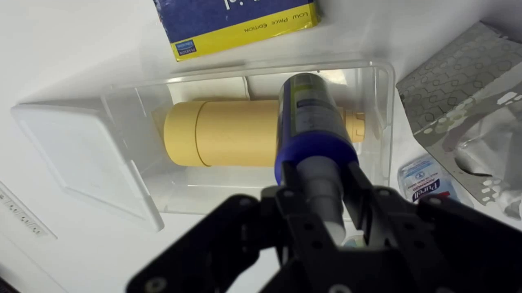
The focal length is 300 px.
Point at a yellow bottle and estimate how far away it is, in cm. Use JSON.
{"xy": [236, 132], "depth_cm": 37.4}
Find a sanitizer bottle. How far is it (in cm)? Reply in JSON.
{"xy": [423, 178], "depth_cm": 38.2}
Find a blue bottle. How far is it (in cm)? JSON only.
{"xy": [316, 114], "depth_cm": 19.2}
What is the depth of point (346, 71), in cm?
38.3
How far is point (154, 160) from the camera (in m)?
0.443
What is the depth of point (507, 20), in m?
0.318
